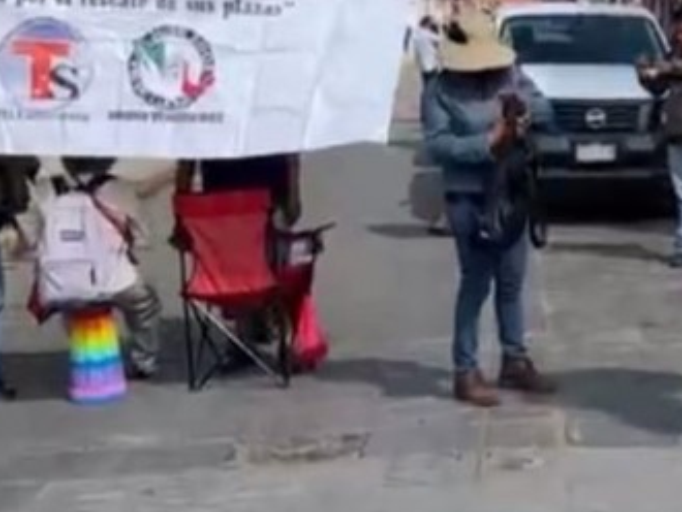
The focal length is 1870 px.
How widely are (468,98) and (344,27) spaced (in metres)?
0.85

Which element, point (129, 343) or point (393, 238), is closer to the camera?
point (129, 343)

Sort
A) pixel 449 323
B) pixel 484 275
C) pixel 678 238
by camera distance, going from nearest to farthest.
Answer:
pixel 484 275, pixel 449 323, pixel 678 238

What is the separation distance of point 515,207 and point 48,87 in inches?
85.3

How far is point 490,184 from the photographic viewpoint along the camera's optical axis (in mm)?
7780

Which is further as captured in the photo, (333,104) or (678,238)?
(678,238)

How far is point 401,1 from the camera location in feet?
27.6

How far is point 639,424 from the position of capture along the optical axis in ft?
24.5

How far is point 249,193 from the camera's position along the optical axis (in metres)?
8.54

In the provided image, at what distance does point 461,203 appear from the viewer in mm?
7819

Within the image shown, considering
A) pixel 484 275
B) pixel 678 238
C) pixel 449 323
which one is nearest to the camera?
pixel 484 275

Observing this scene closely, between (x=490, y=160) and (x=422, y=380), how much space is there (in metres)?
1.31

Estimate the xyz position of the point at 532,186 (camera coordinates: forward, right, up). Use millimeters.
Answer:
(7858, 805, 291)

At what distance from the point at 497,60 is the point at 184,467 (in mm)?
2110

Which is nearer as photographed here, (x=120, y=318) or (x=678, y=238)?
(x=120, y=318)

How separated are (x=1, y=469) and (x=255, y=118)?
199cm

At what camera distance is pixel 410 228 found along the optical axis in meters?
14.9

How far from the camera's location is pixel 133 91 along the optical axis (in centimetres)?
836

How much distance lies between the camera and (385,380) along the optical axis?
28.4 feet

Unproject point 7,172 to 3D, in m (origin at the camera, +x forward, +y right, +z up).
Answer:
(8.73, -1.53, 0.39)

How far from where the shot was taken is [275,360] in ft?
29.4

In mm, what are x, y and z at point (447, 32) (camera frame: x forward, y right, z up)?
(7978, 455, 960)

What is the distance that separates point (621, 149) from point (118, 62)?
714 cm
